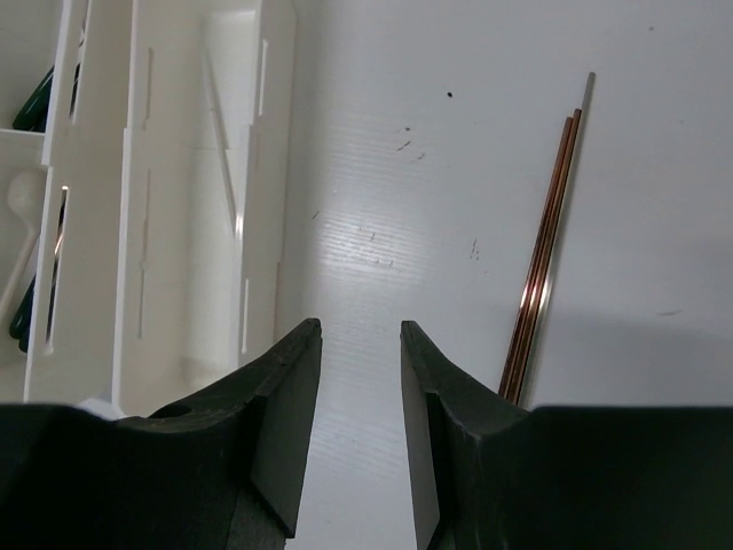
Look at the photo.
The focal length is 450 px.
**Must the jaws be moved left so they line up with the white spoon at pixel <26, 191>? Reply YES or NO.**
YES

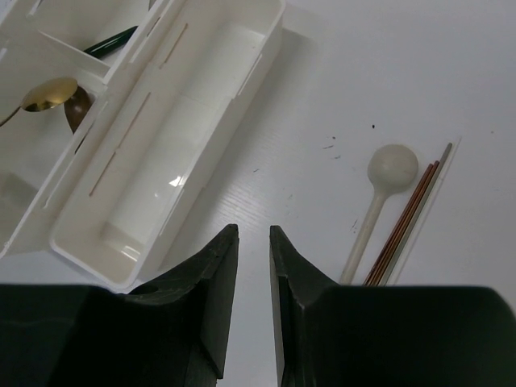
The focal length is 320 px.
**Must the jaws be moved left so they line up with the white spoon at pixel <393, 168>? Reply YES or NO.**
NO

